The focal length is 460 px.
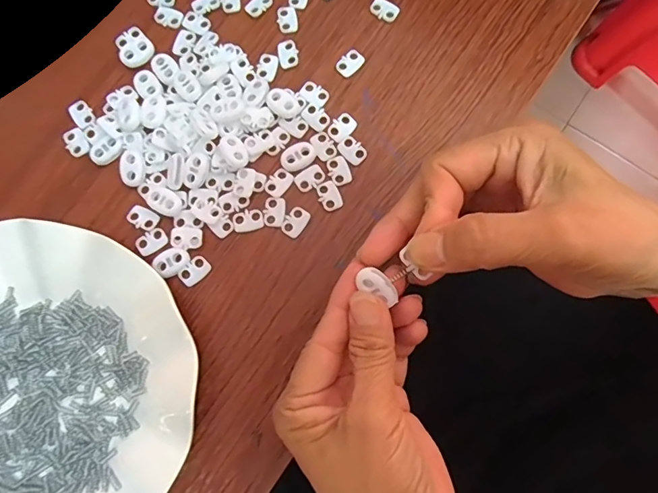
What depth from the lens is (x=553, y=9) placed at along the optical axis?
30.9cm

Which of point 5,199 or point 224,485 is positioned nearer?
point 224,485

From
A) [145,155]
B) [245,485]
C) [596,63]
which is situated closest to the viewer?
[245,485]

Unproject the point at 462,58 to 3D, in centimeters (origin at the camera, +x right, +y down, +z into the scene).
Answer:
(8.8, -12.5, 30.4)

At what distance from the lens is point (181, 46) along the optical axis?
307 mm

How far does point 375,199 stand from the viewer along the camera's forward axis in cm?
28.6

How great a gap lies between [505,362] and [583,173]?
9.86 inches

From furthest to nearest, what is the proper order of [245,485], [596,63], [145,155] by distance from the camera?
1. [596,63]
2. [145,155]
3. [245,485]

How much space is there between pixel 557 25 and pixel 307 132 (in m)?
0.183

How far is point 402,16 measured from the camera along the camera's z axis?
0.309 meters

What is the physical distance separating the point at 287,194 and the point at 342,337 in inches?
4.21

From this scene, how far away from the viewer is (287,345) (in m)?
0.269

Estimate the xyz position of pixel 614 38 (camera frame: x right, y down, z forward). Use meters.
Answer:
(0.491, -0.358, 0.787)

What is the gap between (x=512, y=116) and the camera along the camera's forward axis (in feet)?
0.988

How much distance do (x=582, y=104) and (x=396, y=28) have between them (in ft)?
2.301

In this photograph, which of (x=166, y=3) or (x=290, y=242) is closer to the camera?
(x=290, y=242)

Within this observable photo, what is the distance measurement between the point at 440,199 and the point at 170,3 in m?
0.241

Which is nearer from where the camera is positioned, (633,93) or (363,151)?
(363,151)

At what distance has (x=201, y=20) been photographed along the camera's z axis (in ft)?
1.014

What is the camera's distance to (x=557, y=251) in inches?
6.77

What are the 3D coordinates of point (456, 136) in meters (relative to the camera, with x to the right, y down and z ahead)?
(0.082, -0.071, 0.296)

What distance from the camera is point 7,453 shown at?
10.01 inches

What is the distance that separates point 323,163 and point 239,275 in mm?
87
